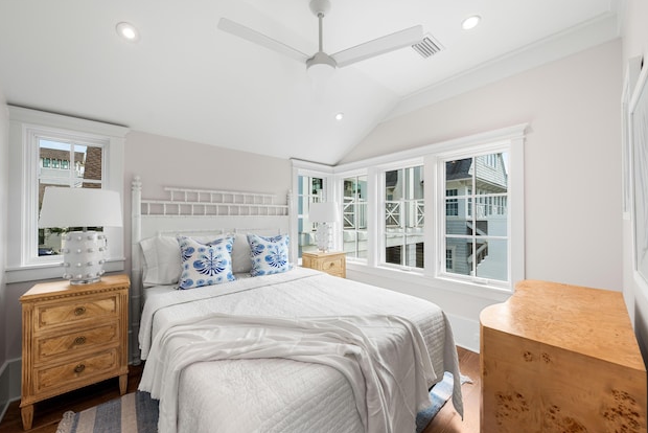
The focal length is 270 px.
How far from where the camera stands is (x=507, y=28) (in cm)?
219

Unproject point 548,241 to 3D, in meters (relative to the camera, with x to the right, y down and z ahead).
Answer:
(1.93, 0.21, 2.32)

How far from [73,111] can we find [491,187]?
3.94 m

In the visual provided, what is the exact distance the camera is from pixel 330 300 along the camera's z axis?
2.06 m

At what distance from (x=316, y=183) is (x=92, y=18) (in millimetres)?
3059

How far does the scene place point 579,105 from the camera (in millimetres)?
2160

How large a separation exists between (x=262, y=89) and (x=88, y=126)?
62.2 inches

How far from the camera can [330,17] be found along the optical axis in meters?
2.04

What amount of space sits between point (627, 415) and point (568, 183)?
6.31 feet

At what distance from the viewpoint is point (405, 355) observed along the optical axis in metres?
1.50

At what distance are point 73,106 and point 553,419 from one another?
145 inches

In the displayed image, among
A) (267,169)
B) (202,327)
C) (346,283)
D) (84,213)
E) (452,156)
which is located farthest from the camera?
(267,169)

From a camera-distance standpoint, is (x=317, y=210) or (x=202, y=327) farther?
(x=317, y=210)

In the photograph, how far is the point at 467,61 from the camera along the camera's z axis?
262 centimetres

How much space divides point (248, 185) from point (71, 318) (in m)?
2.09

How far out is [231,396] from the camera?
1.02 m

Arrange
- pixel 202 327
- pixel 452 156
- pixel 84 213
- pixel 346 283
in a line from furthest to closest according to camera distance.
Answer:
pixel 452 156 → pixel 346 283 → pixel 84 213 → pixel 202 327

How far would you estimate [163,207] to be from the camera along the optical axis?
2.87 m

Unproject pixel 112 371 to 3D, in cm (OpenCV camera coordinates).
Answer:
(-157, 115, 203)

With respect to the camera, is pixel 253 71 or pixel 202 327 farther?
pixel 253 71

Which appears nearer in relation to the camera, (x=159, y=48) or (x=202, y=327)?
(x=202, y=327)

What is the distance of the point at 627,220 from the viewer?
5.14ft

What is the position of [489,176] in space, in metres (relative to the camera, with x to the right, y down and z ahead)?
(1.71, -0.41, 2.78)
